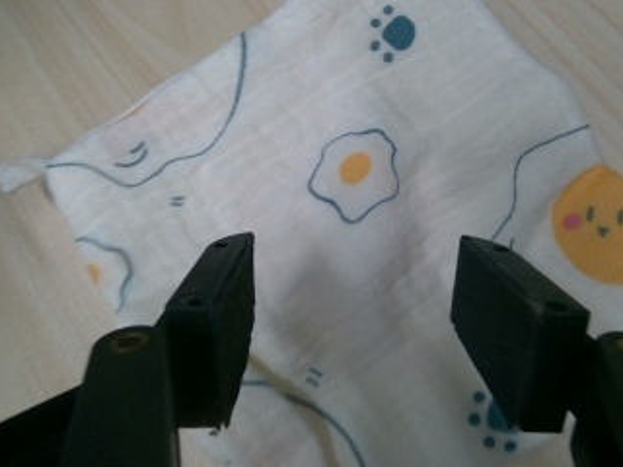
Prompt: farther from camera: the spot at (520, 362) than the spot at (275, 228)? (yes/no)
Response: No.

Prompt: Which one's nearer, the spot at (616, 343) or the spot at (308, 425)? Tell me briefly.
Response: The spot at (616, 343), by the look of it.

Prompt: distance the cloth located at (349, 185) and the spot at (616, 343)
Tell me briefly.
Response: Looks like 3.6 in.

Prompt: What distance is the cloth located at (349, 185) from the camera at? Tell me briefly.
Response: Depth: 5.6 in.

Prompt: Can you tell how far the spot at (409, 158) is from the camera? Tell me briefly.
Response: Around 5.5 in.

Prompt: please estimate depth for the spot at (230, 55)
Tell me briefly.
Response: 5.9 in.

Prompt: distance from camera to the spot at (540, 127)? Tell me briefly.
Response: Its depth is about 5.3 in.

